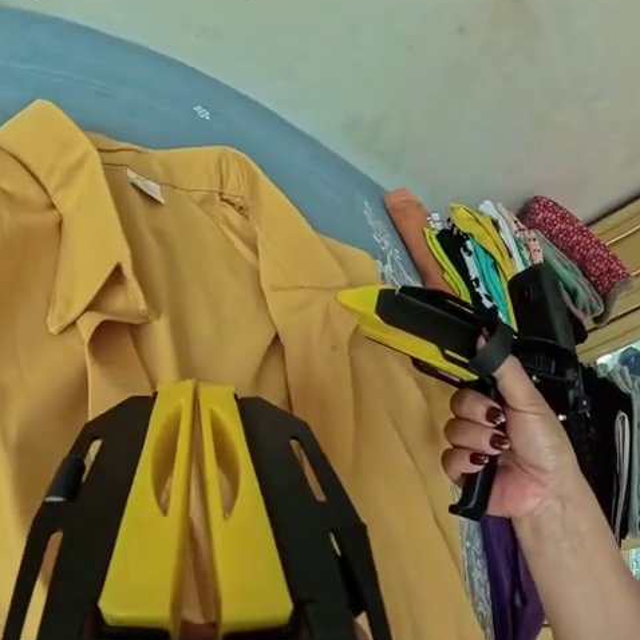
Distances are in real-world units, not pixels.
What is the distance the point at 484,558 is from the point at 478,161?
87.5 centimetres

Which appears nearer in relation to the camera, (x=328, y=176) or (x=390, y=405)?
(x=390, y=405)

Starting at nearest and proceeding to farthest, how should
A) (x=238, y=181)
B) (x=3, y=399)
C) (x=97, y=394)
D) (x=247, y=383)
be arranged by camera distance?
(x=3, y=399) < (x=97, y=394) < (x=247, y=383) < (x=238, y=181)

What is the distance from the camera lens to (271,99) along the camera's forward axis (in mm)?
608

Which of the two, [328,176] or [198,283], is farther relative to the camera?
[328,176]

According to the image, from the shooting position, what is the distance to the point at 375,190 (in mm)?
829

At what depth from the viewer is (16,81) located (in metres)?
0.24

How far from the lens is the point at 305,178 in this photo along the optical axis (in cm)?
55.9

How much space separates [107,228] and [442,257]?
0.66m

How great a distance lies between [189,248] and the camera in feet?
0.97

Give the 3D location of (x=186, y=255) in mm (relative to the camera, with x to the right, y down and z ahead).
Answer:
(-102, -54, 288)

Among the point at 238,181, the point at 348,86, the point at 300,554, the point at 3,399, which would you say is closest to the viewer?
the point at 300,554

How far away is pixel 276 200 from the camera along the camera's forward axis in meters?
0.35

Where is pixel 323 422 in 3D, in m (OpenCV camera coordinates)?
(0.004, 0.081, 0.301)

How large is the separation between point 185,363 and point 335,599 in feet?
0.65

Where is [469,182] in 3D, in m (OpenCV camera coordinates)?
(0.414, -0.371, 0.994)

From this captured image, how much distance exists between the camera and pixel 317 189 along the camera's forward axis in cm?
57.3

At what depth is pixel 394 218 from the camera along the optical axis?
78.9 centimetres

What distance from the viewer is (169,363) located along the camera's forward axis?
217mm

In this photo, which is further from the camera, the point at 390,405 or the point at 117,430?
the point at 390,405

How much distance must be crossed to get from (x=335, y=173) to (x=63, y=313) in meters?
0.59

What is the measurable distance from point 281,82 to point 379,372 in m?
0.50
